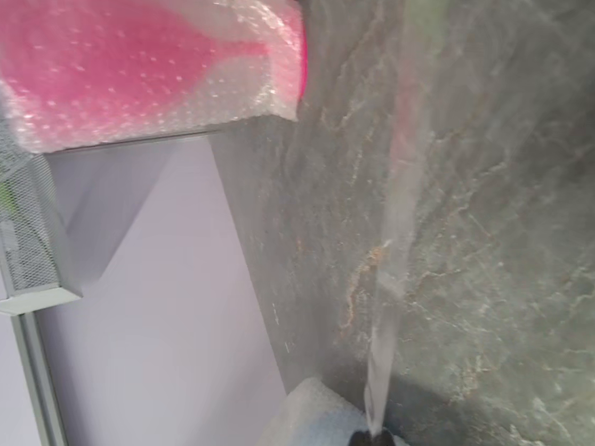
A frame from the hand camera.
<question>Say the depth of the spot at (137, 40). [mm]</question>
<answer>229</answer>
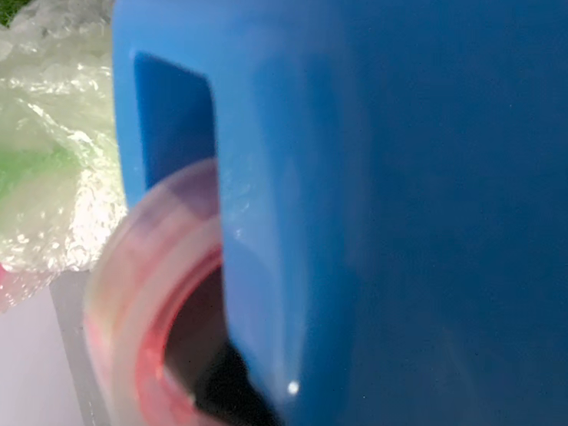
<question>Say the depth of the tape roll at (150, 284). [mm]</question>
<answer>61</answer>
